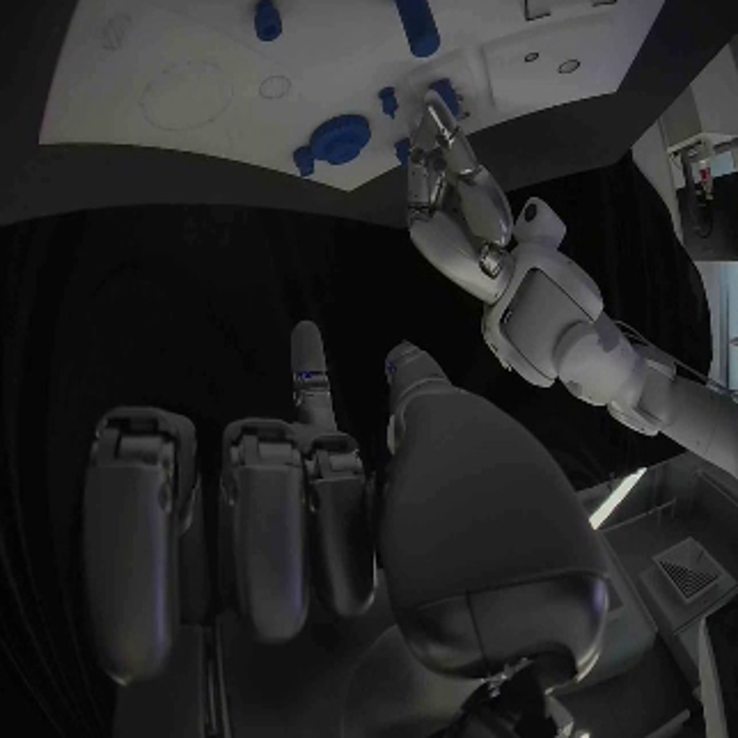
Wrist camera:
Input: From this vantage point, how far off is pixel (264, 191), in metres? Round it.
Output: 0.36 m.
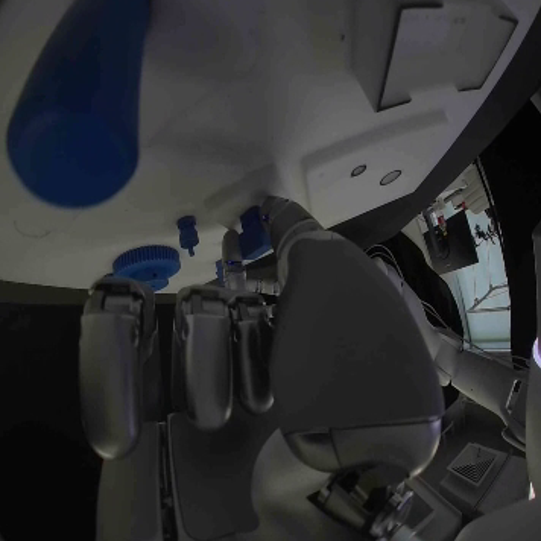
Input: From this vantage point, how far off is pixel (263, 154), in metres? Round it.
Output: 0.11 m.
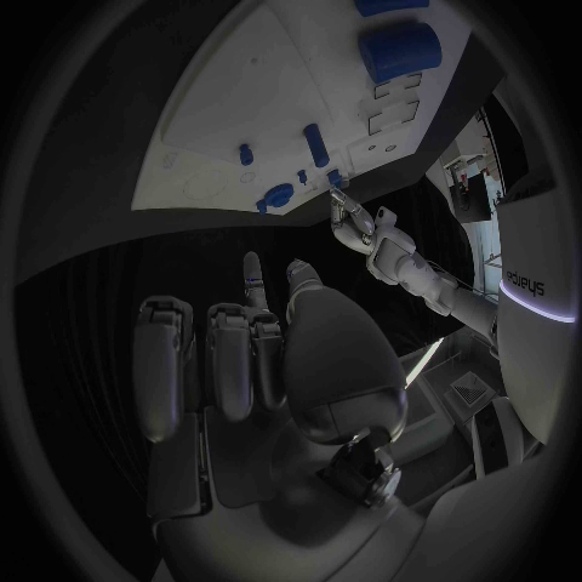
Input: From this vantage point, how far off is pixel (283, 129), in metres? Round it.
Output: 0.13 m.
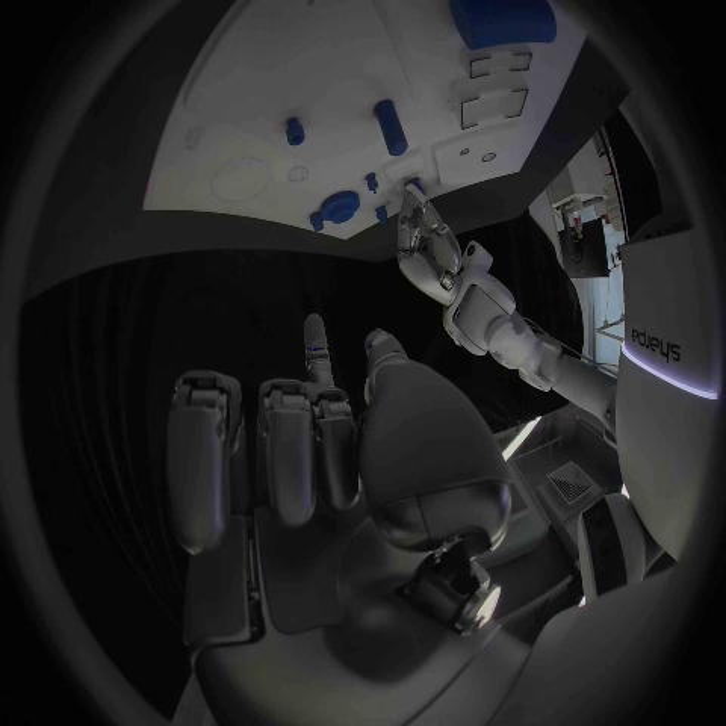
Input: From this vantage point, how far off is pixel (531, 407), in metres? Round it.
Output: 1.10 m.
